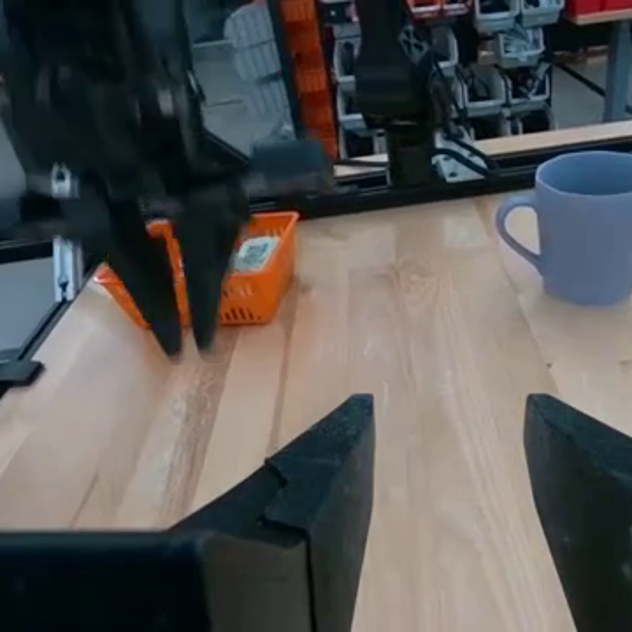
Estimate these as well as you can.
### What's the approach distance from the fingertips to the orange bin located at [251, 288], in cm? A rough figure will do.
34

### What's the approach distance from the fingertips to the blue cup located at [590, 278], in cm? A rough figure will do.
32

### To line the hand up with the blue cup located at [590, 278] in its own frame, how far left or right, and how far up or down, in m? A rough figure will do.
right 0.14, then down 0.07

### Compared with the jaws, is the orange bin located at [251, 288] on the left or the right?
left

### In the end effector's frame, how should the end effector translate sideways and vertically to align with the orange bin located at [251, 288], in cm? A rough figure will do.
left 12, then down 8

